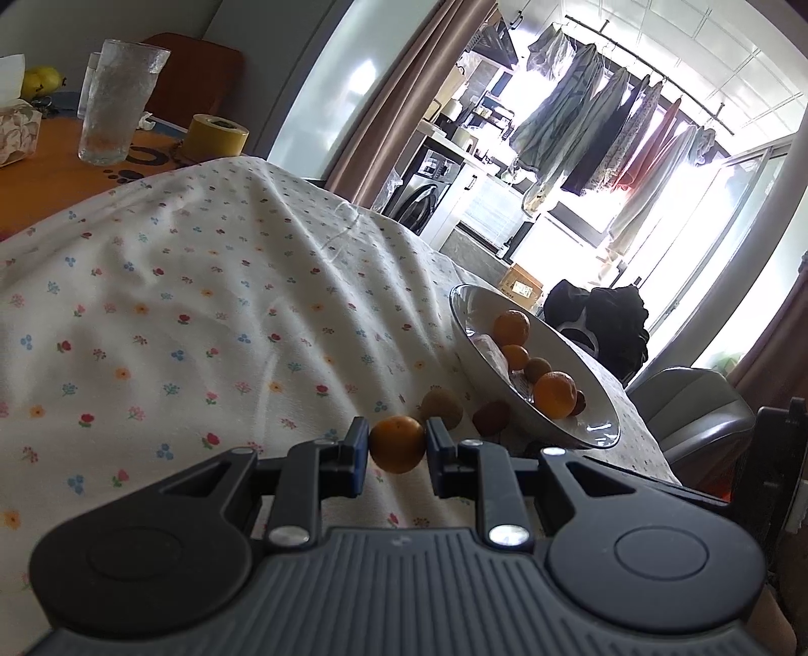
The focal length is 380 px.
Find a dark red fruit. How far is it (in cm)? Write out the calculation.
Position in the image: (491, 417)
Opposite edges: (475, 429), (510, 408)
Apparent size = √((510 − 475)² + (429 − 408)²) = 41 px
Actual size ≈ 2.8 cm
Depth = focal length × actual size ÷ apparent size = 380 × 2.8 ÷ 41 = 26.0 cm
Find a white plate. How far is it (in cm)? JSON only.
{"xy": [581, 419], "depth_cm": 32.9}
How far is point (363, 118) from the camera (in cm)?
104.3
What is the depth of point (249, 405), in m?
0.166
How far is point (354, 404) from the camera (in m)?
0.207
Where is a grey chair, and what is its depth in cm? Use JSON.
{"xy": [702, 414], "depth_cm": 80.5}
